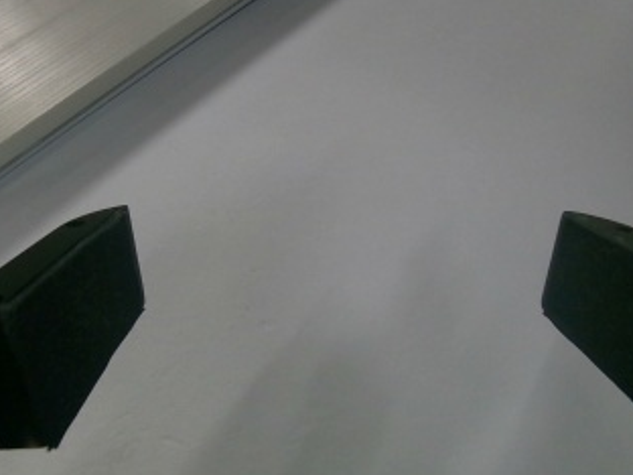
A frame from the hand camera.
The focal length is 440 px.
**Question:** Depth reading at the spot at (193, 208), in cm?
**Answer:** 18.1

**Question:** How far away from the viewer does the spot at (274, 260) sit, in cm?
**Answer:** 16.5

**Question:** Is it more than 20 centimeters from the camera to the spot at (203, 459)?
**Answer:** no

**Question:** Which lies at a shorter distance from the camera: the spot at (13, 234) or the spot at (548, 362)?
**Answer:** spot at (548, 362)

